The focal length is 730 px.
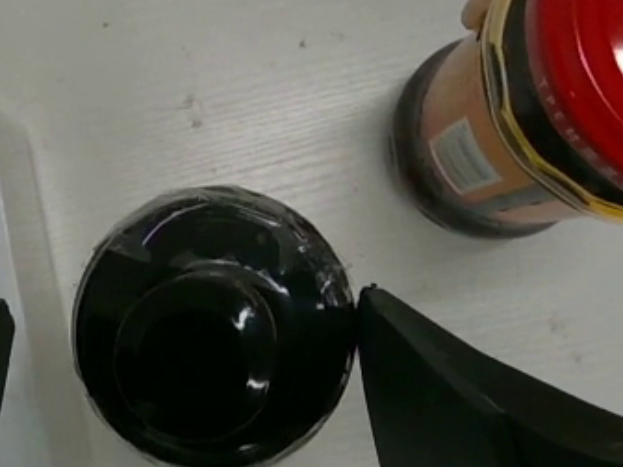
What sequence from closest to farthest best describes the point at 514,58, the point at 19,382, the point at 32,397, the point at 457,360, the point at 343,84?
1. the point at 457,360
2. the point at 514,58
3. the point at 32,397
4. the point at 19,382
5. the point at 343,84

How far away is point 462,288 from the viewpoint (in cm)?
26.1

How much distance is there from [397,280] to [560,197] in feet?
0.355

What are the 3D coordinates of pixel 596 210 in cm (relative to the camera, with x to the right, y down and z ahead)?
(5.5, -0.5, 15.1)

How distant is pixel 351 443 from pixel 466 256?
7.5cm

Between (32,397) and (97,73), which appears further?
(97,73)

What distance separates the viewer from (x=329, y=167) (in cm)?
25.8

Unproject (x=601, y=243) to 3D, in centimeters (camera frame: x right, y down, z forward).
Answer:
(9.9, 0.3, 26.7)

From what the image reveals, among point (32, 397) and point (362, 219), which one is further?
point (362, 219)

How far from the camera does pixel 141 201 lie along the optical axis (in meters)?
0.249

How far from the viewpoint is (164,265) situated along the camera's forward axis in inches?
5.48

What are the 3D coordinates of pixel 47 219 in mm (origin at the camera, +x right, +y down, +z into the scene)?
(-92, -5, 245)

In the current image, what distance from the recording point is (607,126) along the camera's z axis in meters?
0.126

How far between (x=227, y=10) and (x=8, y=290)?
0.124 metres

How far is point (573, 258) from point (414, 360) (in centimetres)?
17.0

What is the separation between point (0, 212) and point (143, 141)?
63mm

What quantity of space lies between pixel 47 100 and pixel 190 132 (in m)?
0.052

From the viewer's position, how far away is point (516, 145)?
0.504ft

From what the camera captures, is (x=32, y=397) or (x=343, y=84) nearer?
(x=32, y=397)

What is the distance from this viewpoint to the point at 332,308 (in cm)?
14.7

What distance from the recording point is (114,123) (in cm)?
25.0

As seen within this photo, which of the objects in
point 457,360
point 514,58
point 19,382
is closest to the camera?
point 457,360

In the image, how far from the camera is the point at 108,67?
0.821ft
